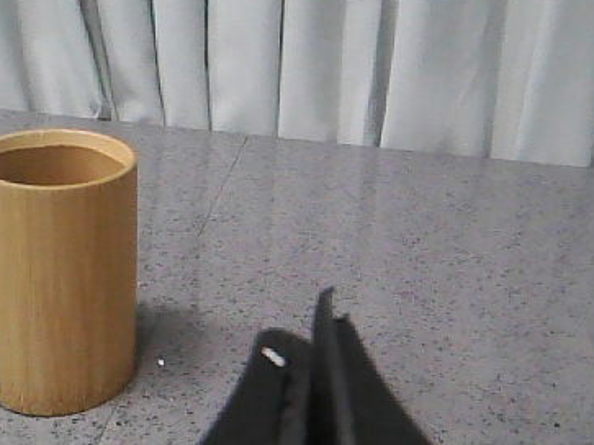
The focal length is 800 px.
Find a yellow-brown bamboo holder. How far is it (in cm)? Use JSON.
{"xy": [56, 190], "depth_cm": 37.2}
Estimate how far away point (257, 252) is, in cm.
60.3
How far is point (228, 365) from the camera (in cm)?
47.1
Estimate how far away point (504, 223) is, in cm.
68.3
